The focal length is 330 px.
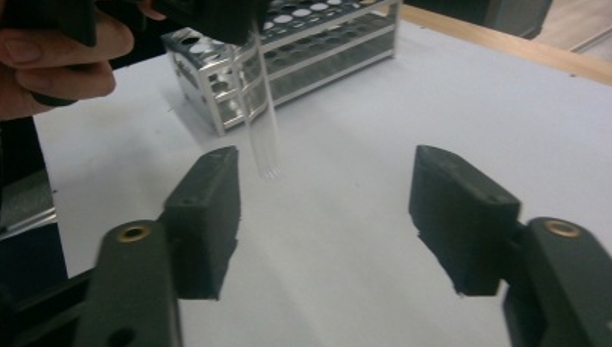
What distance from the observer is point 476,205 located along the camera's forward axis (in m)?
0.075

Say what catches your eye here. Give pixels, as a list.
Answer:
- tube (261, 106)

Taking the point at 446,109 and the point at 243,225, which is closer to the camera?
the point at 243,225

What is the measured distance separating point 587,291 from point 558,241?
1.3 centimetres

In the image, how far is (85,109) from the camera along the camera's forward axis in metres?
0.383

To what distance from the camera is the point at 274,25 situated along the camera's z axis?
33.2 centimetres

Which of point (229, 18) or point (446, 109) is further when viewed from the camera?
point (446, 109)

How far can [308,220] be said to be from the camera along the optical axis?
0.245 metres

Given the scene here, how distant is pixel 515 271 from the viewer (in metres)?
0.072

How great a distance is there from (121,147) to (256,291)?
0.217 m

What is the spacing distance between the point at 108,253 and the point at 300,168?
225 millimetres

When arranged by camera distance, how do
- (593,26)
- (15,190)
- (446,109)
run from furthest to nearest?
(593,26)
(15,190)
(446,109)

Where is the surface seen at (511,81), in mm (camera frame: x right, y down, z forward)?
(223, -101, 358)

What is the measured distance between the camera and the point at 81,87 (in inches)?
7.12

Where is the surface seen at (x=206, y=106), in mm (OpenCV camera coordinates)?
(-94, -63, 312)

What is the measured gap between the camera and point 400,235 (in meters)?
0.230

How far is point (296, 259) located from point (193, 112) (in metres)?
0.220

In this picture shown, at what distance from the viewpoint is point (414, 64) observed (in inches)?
15.72
